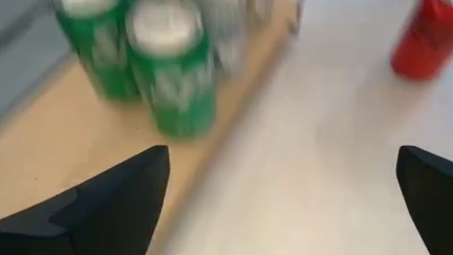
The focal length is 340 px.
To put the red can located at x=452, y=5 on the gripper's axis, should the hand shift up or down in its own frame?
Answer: Up.
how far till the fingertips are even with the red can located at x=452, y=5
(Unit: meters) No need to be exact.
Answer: ~0.26 meters.
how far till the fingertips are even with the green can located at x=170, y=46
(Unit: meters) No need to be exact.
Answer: ~0.14 meters.
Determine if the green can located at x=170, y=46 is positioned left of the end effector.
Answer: Yes.
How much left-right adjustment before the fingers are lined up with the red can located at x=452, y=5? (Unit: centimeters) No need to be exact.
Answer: Right: 20 centimeters.
